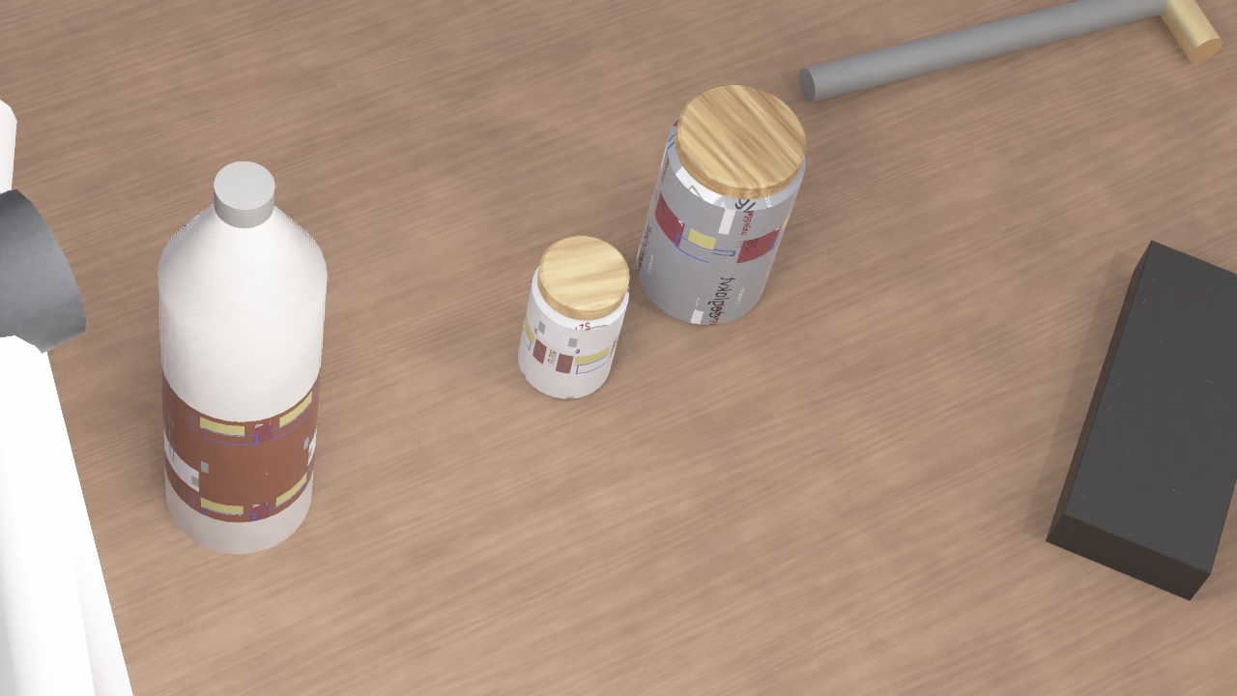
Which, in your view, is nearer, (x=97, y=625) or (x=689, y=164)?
(x=97, y=625)

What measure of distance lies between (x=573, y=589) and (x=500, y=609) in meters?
0.047

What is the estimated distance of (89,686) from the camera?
829mm

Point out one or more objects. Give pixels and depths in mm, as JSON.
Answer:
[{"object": "bottle", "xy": [241, 366], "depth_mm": 1218}]

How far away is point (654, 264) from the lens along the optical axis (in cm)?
150.2

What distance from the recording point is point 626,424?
148.2 cm

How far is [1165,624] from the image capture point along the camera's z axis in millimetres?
1459

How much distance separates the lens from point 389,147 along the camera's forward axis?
1.573 m

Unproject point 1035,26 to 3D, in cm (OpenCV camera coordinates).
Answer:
(30.2, -23.3, 168.6)

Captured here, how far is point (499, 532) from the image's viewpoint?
1.427 m

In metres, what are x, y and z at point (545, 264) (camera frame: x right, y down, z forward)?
(-0.044, -0.051, 1.410)

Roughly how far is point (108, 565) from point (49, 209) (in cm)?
26.2

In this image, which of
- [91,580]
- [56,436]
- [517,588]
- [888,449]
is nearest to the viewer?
[56,436]

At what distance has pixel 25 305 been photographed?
2.713ft

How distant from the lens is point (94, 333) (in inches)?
57.54

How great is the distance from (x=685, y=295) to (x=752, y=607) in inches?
8.31

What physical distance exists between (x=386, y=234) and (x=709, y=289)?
219mm

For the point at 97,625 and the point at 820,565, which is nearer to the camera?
the point at 97,625
